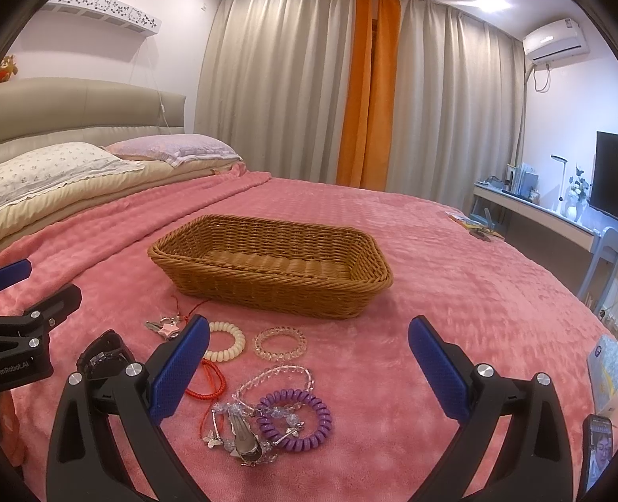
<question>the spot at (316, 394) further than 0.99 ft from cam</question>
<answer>No.</answer>
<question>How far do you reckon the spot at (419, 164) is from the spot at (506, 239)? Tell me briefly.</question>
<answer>The spot at (419, 164) and the spot at (506, 239) sit about 3.6 ft from each other.</answer>
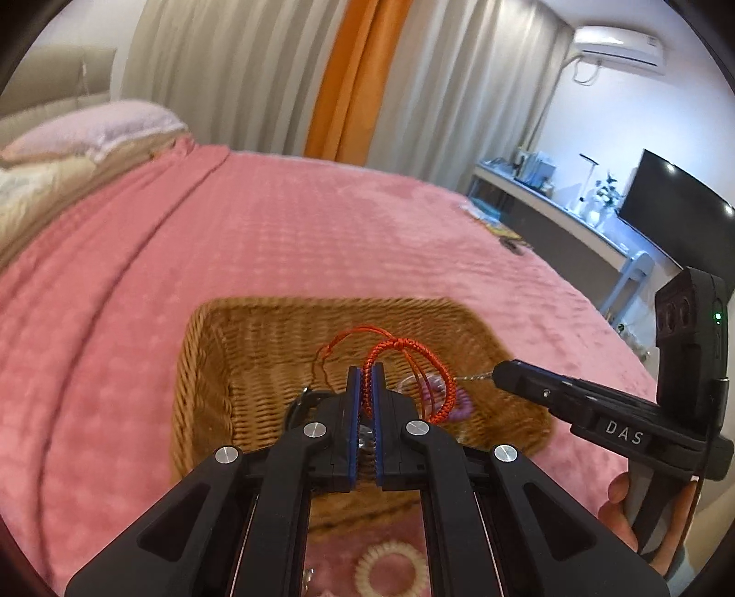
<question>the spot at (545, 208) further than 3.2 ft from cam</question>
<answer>Yes.</answer>
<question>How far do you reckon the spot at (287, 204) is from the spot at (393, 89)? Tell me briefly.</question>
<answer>The spot at (287, 204) and the spot at (393, 89) sit about 5.0 ft from each other.</answer>
